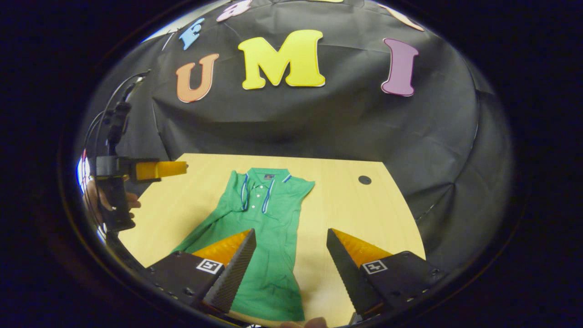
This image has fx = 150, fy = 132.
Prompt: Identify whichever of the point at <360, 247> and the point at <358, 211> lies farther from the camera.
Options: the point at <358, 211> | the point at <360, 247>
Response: the point at <358, 211>

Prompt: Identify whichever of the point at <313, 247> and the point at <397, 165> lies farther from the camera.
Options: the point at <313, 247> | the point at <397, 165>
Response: the point at <397, 165>

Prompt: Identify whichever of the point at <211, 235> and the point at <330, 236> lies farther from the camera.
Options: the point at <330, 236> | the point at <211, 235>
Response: the point at <211, 235>

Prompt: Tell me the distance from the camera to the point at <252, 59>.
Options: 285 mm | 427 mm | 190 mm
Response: 427 mm

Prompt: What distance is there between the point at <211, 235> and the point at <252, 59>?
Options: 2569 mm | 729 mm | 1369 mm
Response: 729 mm

